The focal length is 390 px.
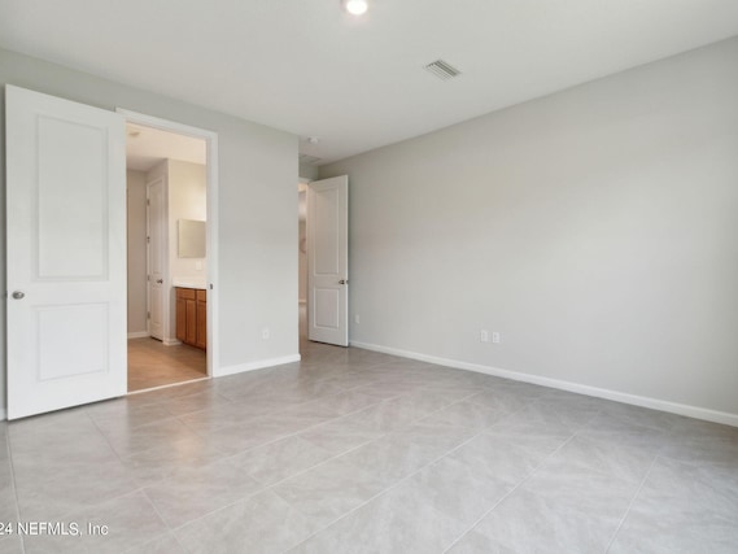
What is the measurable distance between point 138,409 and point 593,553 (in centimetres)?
320

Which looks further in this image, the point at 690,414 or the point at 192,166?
the point at 192,166

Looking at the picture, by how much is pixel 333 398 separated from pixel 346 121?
115 inches

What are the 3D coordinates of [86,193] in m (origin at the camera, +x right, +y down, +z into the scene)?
(-2.27, -0.67, 3.19)

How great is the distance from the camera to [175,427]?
9.18 feet

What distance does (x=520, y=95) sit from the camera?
11.9 feet

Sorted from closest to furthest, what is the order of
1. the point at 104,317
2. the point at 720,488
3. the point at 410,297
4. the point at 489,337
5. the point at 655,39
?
the point at 720,488 < the point at 655,39 < the point at 104,317 < the point at 489,337 < the point at 410,297

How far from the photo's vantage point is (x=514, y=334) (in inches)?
153

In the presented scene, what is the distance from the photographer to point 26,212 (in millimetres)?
2945

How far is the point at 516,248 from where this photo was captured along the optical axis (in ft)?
12.6

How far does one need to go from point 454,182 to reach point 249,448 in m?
3.37

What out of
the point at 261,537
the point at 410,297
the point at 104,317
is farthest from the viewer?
the point at 410,297

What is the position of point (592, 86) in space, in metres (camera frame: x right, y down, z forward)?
(1.95, -1.66, 3.33)

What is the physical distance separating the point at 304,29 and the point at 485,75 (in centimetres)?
155

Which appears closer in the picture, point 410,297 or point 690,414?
point 690,414

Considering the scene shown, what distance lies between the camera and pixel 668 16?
2.47 meters

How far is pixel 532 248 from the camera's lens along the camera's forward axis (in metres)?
3.74

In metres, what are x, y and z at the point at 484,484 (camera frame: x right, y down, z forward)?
(0.61, 1.09, 2.03)

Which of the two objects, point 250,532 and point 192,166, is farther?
point 192,166

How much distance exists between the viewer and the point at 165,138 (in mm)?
4829

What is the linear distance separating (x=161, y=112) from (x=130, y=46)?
2.75 ft

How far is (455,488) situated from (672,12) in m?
3.19

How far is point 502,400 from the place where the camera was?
10.9ft
